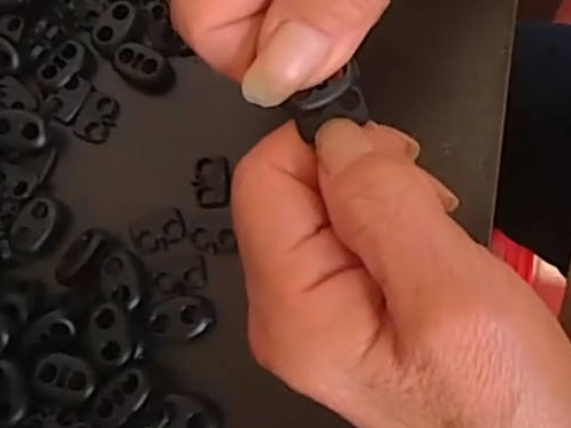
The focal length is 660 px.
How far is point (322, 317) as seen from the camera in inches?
5.66

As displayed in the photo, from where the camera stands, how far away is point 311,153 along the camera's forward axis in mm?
164

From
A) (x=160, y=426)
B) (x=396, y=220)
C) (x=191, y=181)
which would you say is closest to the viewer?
(x=396, y=220)

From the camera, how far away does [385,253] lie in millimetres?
138

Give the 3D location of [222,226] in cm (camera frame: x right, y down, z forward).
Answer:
(-2.2, 0.4, 22.8)

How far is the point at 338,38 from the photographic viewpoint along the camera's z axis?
0.505 ft

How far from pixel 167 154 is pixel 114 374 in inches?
3.06

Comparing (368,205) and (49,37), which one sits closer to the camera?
(368,205)

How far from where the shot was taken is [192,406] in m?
0.215

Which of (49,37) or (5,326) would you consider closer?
(5,326)

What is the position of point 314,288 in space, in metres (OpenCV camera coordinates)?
(0.006, 0.016, 0.146)

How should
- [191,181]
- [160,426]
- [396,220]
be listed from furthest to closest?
[191,181], [160,426], [396,220]

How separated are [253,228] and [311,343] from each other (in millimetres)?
29

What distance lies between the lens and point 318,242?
0.152m

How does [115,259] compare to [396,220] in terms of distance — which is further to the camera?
[115,259]

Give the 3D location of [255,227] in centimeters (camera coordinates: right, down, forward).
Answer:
(-0.7, 0.3, 15.2)

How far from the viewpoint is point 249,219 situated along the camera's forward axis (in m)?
0.154

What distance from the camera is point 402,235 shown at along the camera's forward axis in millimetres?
138

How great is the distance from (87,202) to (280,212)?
116mm

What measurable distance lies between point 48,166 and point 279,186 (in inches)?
4.84

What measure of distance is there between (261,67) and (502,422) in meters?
0.095

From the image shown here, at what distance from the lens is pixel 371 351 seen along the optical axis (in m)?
0.142

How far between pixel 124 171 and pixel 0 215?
4.4 cm
